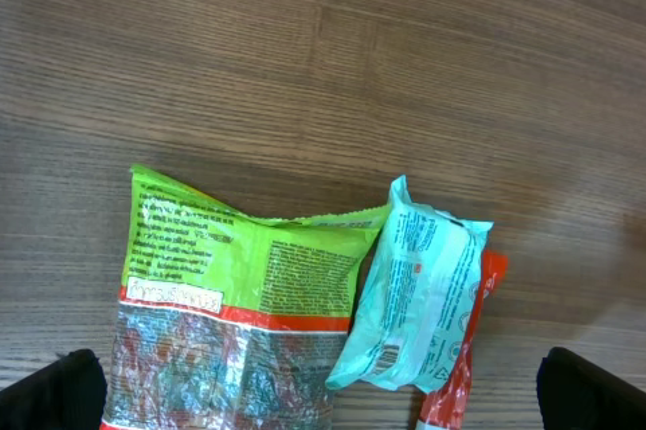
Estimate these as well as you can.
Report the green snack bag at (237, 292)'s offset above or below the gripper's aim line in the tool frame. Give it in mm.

Down 64mm.

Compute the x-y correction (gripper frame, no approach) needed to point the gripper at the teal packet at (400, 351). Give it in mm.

Right 44mm, down 105mm.

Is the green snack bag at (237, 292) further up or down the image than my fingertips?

Up.

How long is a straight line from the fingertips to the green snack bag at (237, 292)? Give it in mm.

142mm.

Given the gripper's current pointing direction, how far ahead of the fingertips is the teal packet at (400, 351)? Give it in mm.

119mm.

